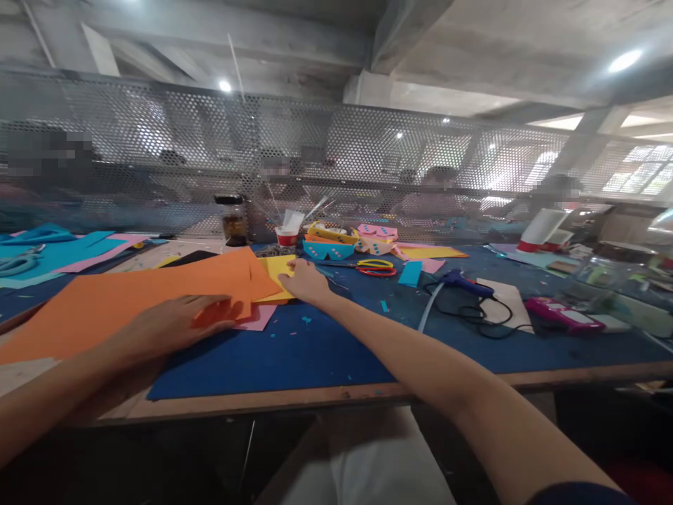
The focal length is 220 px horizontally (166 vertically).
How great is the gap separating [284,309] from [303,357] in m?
0.117

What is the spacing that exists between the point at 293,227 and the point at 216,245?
0.246 meters

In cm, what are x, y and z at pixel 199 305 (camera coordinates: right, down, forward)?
(-19.4, 9.8, 31.1)

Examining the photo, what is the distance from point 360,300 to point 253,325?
200mm

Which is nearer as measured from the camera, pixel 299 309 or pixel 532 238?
pixel 299 309

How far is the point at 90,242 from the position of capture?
1.907ft

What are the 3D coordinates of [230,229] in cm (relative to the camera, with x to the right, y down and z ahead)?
(-30.9, -9.0, 64.1)

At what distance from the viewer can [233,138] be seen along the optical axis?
57.3 cm

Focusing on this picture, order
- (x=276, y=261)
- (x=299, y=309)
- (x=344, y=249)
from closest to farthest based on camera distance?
1. (x=299, y=309)
2. (x=276, y=261)
3. (x=344, y=249)

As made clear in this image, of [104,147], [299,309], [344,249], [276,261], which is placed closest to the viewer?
[299,309]

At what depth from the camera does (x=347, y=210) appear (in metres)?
1.263

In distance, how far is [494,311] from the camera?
0.421 metres

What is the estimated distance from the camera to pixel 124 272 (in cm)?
47.5

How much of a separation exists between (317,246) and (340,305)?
31.6 centimetres

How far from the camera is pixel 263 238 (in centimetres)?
73.5

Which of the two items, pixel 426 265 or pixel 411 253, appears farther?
pixel 411 253

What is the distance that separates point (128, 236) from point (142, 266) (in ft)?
0.606

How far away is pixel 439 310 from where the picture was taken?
422mm

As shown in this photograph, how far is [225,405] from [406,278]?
0.436 m

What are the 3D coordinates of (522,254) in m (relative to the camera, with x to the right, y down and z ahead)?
(0.659, 0.011, 0.777)

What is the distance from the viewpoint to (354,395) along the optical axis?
25.3cm

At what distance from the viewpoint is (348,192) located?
4.984ft
